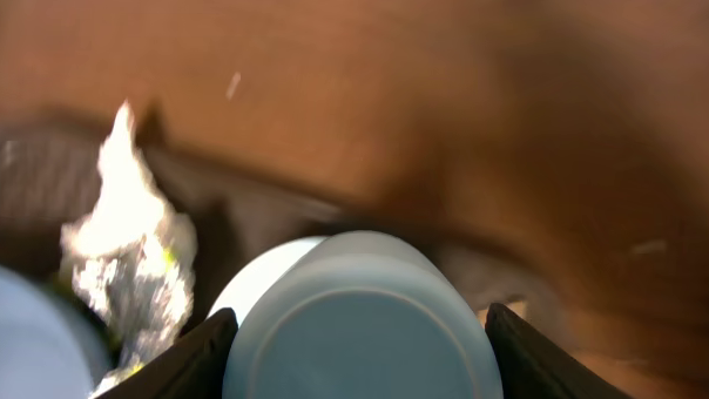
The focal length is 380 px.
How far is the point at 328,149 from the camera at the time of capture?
25.6 centimetres

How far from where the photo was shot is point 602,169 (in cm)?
24.5

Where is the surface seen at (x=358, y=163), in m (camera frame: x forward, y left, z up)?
(0.253, -0.003, 0.024)

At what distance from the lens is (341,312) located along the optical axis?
0.08m

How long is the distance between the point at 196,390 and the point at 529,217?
222 millimetres

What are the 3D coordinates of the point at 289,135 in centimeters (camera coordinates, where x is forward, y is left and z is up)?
(25.9, 4.4, 4.4)

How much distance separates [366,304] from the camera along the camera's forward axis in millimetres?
76

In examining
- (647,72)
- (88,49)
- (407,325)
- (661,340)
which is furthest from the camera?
(88,49)

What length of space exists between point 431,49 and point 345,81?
0.06 metres

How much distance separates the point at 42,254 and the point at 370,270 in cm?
27.0

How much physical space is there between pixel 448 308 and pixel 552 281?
0.19 m

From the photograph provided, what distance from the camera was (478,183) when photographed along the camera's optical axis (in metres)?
0.25

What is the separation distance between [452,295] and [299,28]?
0.25m

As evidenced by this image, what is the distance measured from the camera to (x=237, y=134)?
261mm

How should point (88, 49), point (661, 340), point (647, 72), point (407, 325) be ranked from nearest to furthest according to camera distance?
1. point (407, 325)
2. point (661, 340)
3. point (647, 72)
4. point (88, 49)

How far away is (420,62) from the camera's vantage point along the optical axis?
264 millimetres

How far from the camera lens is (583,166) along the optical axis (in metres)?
0.25

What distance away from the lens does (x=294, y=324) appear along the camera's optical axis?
0.08 m

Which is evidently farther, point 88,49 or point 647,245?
point 88,49

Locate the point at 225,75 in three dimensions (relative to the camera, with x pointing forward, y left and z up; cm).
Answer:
(27.0, 9.2, 8.8)

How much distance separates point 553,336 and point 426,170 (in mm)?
126

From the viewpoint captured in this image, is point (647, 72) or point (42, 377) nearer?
point (42, 377)

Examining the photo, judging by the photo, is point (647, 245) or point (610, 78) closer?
point (647, 245)
